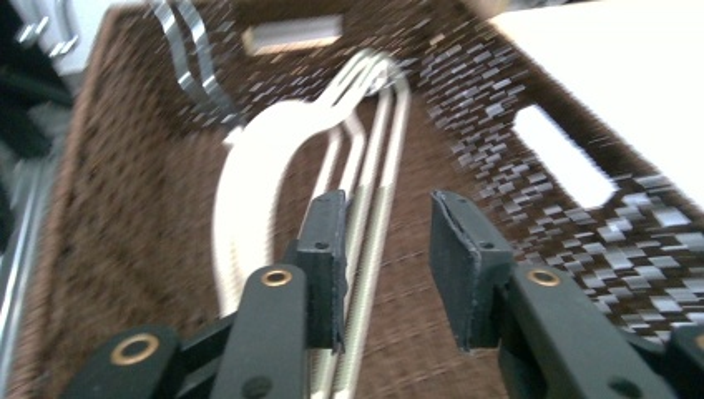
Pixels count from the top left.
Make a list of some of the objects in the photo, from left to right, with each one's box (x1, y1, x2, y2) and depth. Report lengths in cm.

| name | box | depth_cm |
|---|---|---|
| brown woven basket | [10, 0, 704, 399] | 20.5 |
| white plastic hanger | [310, 57, 410, 399] | 22.1 |

